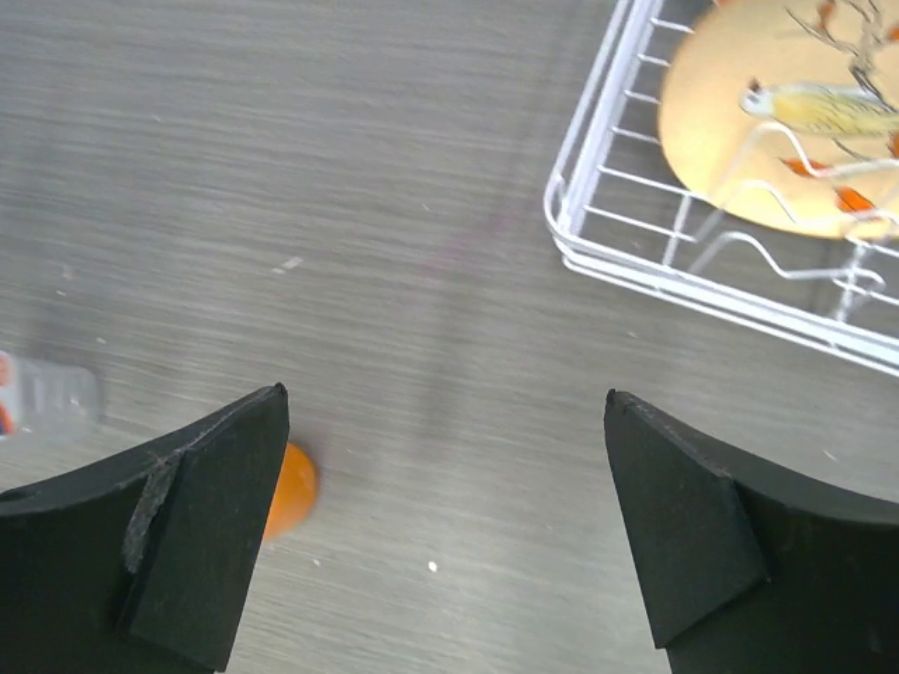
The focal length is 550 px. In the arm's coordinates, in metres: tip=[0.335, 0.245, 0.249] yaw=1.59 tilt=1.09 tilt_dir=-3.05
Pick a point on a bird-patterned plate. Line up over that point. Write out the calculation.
Bird-patterned plate: pixel (809, 66)
Spot straight below the gripper: (494, 433)
Error right in the image ≈ 0.162 m
Error up in the image ≈ 0.171 m
Image right, in the arm's axes = (cos(yaw), sin(yaw)) = (cos(1.59), sin(1.59)) = (-0.019, 1.000)
Image up, in the arm's axes = (-sin(yaw), cos(yaw)) = (-1.000, -0.019)
Move = error right × image right + error up × image up = 0.162 × (-0.019, 1.000) + 0.171 × (-1.000, -0.019) = (-0.174, 0.159) m
Goal = tip + move = (0.335, 0.245) + (-0.174, 0.159) = (0.161, 0.404) m
Distance to move = √((-0.174)² + 0.159²) = 0.236 m
Lined up before moving (within 0.02 m)? 0.236 ≥ 0.02, so no
